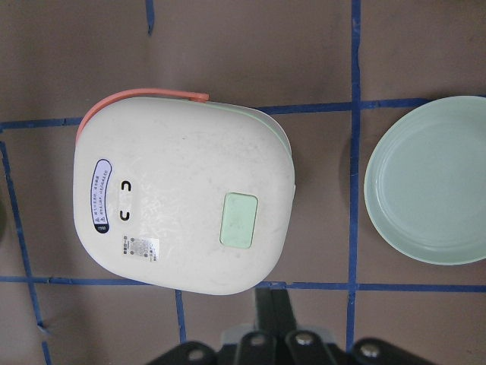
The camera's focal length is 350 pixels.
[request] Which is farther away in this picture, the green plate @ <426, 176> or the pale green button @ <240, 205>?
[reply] green plate
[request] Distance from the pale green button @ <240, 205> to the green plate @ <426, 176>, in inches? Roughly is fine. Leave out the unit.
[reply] 10
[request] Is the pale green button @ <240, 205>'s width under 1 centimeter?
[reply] No.
